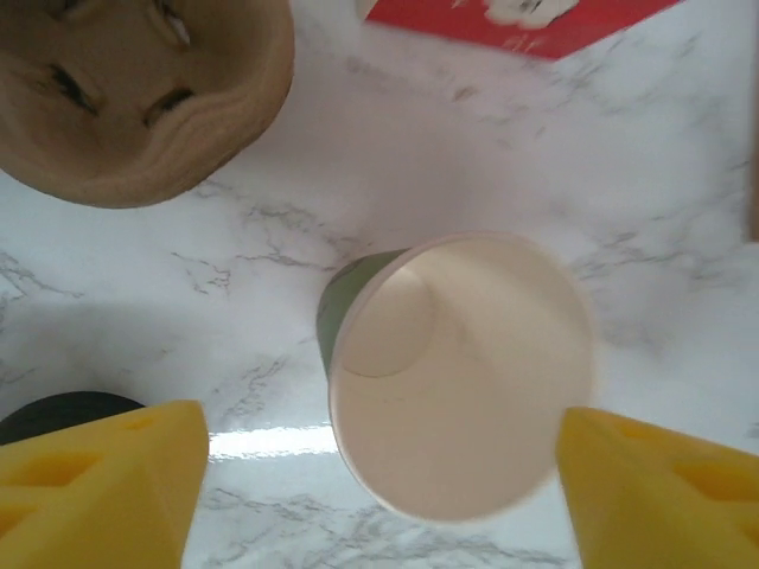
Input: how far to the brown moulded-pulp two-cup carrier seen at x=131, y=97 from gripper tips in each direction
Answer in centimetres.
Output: 10 left, 5 up, 12 forward
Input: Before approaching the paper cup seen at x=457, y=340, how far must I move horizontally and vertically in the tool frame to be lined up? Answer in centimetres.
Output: 4 right, 7 down
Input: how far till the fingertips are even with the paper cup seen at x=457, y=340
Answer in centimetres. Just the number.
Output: 12
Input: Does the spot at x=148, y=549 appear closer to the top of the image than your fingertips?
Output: no
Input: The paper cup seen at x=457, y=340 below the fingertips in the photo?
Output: no
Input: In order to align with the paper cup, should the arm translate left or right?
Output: right
